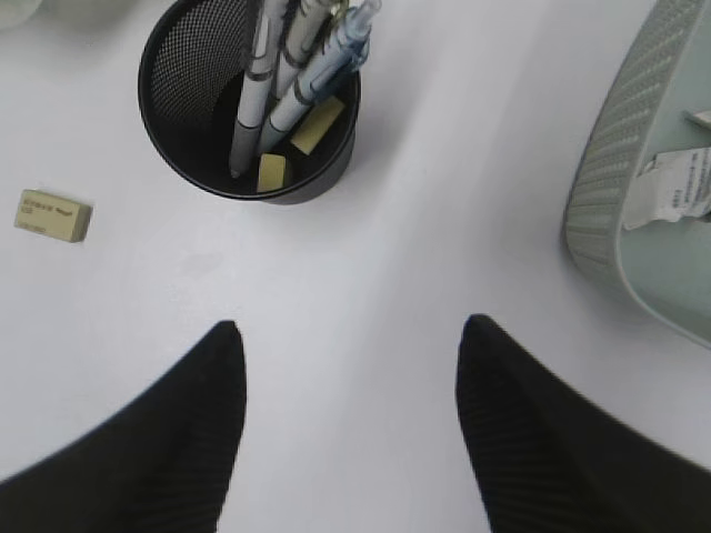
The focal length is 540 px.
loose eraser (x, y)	column 51, row 217
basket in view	Yep
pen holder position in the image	column 250, row 100
